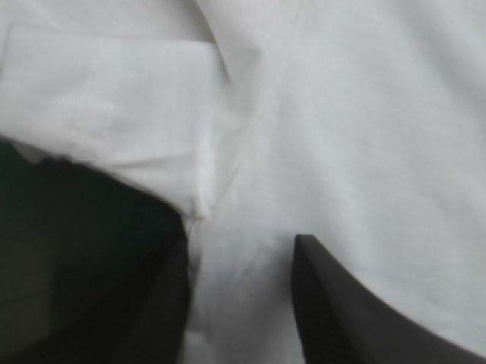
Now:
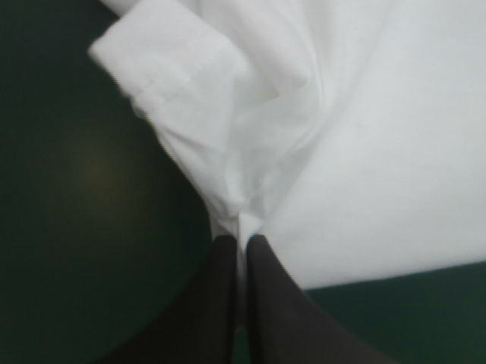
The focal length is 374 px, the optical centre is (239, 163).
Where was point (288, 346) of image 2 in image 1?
on the gripper
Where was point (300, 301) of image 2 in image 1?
on the gripper
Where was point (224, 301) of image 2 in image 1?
on the gripper
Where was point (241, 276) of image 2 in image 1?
on the gripper
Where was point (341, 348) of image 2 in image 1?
on the gripper
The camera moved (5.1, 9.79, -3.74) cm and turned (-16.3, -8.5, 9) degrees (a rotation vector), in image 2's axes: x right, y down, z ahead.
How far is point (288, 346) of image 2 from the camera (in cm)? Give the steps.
Match in image 1: it moves with the camera, so can't triangulate
Depth by eye ≈ 6.3 cm
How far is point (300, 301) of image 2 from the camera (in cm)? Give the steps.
Match in image 1: it moves with the camera, so can't triangulate
Depth by eye ≈ 8.0 cm
